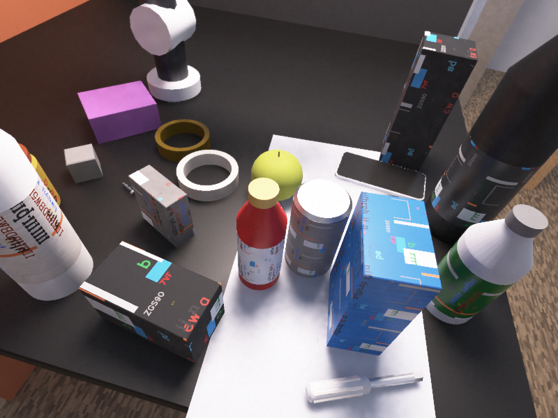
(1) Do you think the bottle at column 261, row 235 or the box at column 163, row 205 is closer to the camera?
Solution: the bottle
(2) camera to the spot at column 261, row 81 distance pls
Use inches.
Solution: 30.2 inches
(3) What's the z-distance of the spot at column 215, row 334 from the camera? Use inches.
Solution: 14.7 inches
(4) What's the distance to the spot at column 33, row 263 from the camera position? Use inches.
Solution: 13.1 inches
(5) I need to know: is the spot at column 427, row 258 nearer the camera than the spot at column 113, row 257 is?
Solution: yes
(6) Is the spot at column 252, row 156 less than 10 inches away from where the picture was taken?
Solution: no
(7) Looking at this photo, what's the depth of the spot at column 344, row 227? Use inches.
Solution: 14.4 inches
